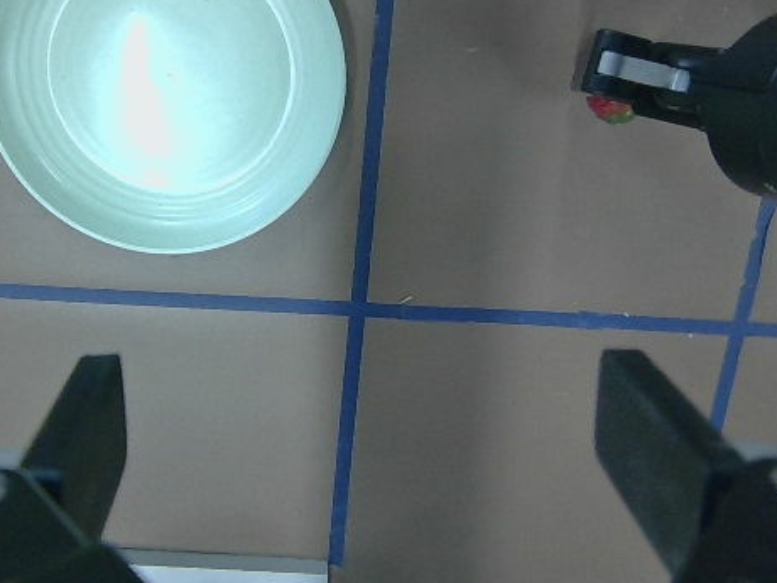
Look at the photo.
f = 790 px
Forward distance along the gripper's pointing direction, fingertips to the plate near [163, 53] (centimetres)?
Approx. 29.3cm

how far should the hand go to the side and up or down to be in front of the plate
In centimetres, please.
Left: 9.6cm, then up: 4.8cm

